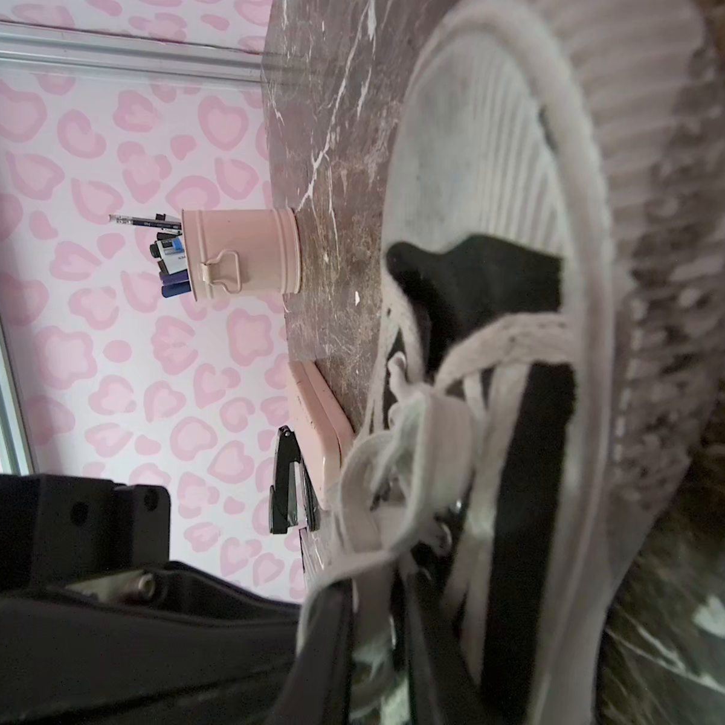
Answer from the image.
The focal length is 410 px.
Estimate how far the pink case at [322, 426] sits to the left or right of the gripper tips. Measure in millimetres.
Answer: Best guess: 43mm left.
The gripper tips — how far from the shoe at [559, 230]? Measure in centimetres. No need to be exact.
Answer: It's 8cm.
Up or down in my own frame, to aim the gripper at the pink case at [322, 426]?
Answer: Move down.
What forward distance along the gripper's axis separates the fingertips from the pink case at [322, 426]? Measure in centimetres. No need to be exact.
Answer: That'd be 21cm.
